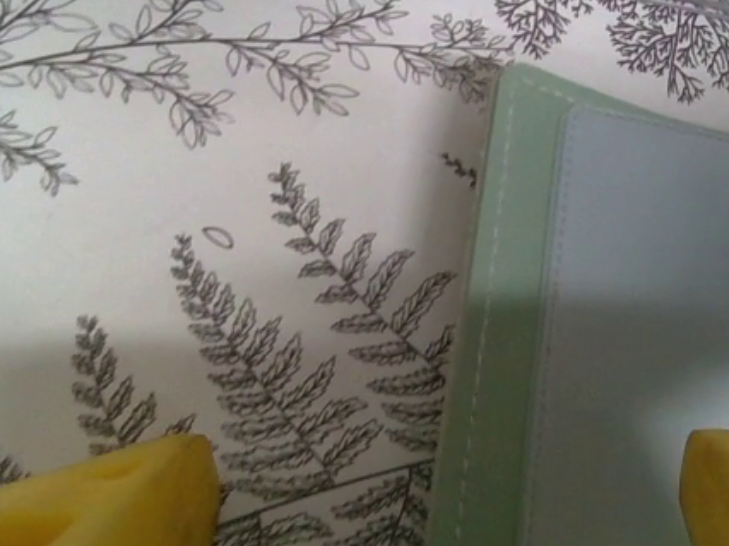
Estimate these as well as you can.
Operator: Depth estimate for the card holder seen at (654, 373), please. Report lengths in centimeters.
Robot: about 10.6 cm
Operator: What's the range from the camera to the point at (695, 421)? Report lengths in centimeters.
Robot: about 10.5 cm
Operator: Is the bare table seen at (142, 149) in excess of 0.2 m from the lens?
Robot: nope
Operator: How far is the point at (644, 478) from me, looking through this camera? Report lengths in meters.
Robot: about 0.104 m
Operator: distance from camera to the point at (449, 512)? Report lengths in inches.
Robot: about 3.9 in
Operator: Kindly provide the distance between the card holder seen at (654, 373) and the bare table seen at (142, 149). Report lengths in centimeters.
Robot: about 9.1 cm
